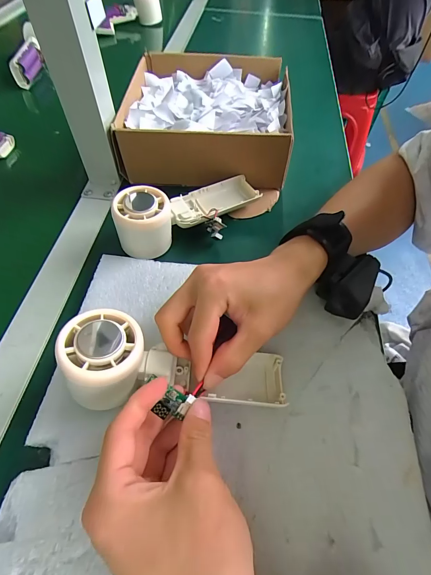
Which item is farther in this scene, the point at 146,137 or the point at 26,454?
the point at 146,137

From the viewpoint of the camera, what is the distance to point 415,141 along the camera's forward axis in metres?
0.33

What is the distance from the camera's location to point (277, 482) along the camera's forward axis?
0.22m

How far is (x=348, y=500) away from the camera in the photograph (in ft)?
0.69

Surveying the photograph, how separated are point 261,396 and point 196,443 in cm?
8.4

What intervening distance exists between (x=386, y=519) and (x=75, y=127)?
1.477 feet

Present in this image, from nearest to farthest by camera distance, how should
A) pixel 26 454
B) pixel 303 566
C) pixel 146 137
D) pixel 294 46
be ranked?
1. pixel 303 566
2. pixel 26 454
3. pixel 146 137
4. pixel 294 46

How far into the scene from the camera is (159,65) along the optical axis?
0.46 m

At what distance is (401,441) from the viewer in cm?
23.0

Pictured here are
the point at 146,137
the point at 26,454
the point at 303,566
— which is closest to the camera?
the point at 303,566

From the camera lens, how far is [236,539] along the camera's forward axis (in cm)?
14.2

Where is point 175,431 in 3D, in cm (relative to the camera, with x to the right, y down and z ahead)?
(-2.7, 9.8, 21.4)

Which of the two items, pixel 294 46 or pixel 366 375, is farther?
pixel 294 46

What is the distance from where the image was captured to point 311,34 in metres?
0.80

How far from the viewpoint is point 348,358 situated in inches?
10.57

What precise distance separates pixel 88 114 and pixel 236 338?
0.29 metres

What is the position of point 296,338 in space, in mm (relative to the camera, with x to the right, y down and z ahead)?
(72, 45, 280)

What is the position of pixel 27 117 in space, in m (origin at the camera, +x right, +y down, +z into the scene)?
(-0.356, -0.321, 0.595)

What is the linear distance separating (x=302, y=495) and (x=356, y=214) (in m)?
0.24

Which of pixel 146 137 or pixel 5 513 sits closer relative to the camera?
pixel 5 513

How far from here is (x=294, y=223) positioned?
1.216 feet

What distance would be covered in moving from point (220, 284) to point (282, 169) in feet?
0.74

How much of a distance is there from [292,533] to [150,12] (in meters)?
1.01
